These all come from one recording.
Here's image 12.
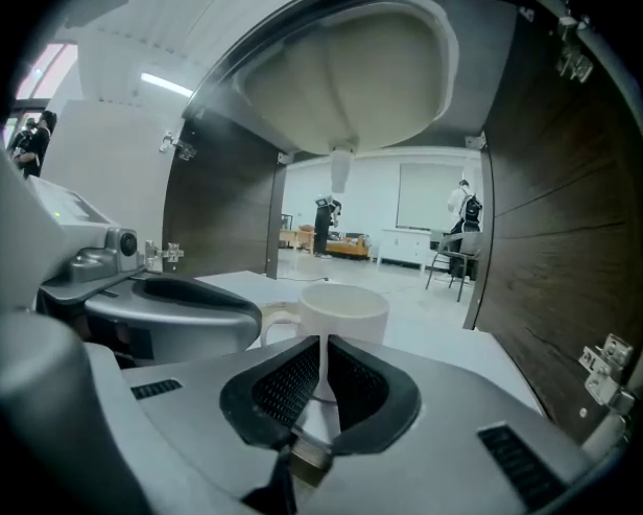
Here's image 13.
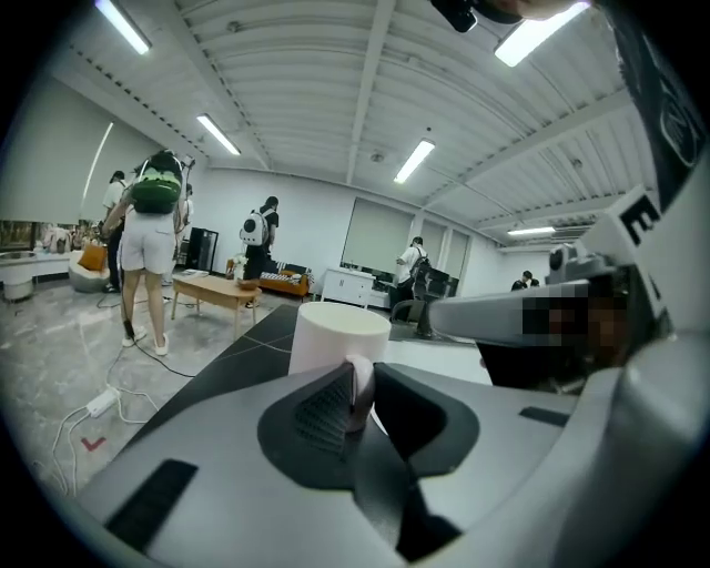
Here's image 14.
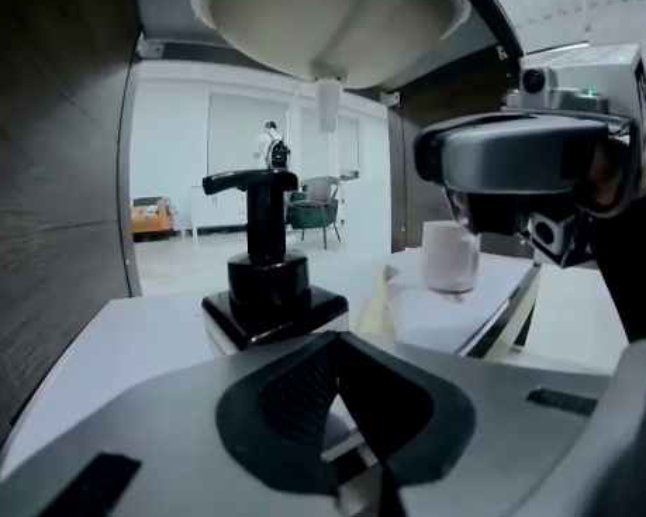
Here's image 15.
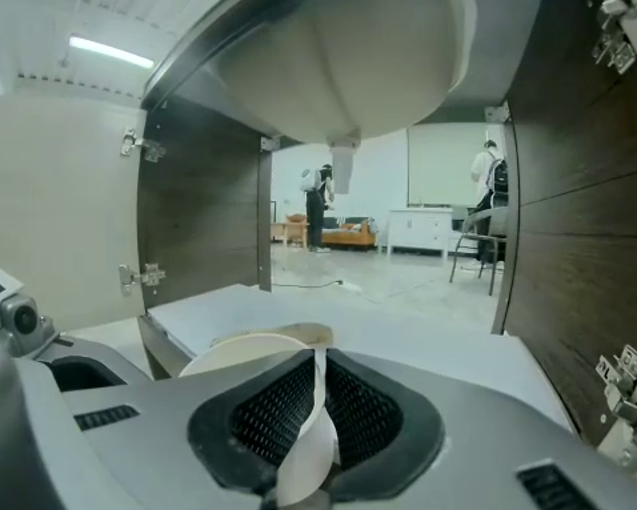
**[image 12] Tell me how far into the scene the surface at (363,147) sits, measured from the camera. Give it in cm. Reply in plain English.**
The surface at (363,147) sits 32.5cm from the camera.

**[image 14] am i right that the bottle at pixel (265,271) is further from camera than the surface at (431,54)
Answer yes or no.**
no

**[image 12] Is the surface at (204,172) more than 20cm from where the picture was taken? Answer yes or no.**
yes

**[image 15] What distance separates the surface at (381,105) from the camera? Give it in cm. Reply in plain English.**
The distance between the lens and the surface at (381,105) is 28.8cm.

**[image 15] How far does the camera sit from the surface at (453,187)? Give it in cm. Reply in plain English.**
The distance from the camera to the surface at (453,187) comes out to 319.6cm.

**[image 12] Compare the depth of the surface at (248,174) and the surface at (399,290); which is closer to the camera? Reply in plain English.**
In the depth comparison of the surface at (248,174) and the surface at (399,290), the closer one is the surface at (248,174).

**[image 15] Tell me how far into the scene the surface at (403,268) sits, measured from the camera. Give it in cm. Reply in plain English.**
Relative to the camera, the surface at (403,268) sits at a depth of 215.1cm.

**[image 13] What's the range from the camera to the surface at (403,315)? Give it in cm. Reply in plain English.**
In camera coordinates, the surface at (403,315) has a depth of 217.9cm.

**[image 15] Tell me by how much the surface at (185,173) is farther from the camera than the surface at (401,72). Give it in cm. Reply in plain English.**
Compared with the surface at (401,72), the surface at (185,173) is farther from the lens by 21.4cm.

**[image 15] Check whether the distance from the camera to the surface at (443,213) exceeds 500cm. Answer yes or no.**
no

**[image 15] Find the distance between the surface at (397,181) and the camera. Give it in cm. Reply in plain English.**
The camera sees the surface at (397,181) at a depth of 361.6cm.

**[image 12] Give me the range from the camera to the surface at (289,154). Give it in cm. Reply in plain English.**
The range from the camera to the surface at (289,154) is 63.0cm.

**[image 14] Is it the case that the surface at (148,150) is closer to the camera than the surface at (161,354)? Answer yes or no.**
no

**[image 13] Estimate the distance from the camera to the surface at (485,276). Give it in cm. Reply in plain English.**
Looking through the camera, the surface at (485,276) is about 416.2cm away.

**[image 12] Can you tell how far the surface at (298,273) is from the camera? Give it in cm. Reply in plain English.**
Seen from the camera, the surface at (298,273) lies at a depth of 163.0cm.

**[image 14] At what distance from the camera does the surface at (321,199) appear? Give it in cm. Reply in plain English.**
Seen from the camera, the surface at (321,199) lies at a depth of 202.6cm.

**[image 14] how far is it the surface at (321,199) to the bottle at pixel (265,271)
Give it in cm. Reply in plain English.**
In the real scene, the surface at (321,199) and the bottle at pixel (265,271) are separated by 201.8cm, point to point.

